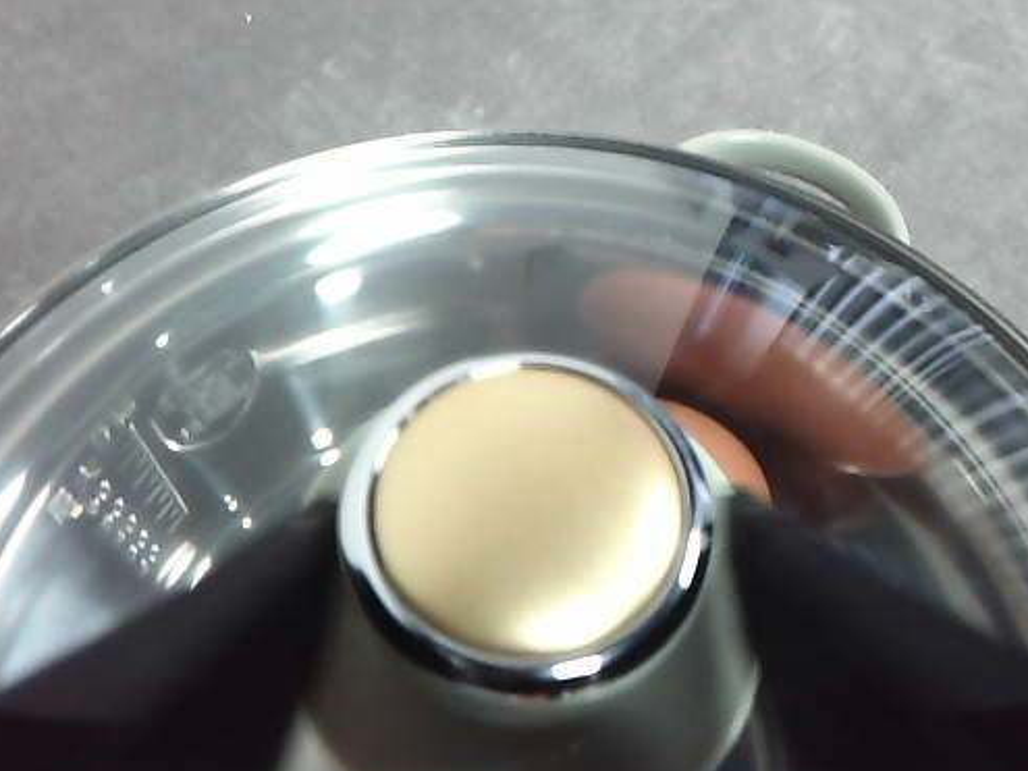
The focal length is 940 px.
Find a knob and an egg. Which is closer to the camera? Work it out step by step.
Knob: pixel (528, 508), depth ≈ 11.4 cm
Egg: pixel (725, 445), depth ≈ 22.7 cm
Depths: 11.4 < 22.7
Closer: knob
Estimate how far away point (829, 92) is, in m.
0.43
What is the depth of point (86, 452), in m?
0.19
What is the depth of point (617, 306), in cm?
22.5
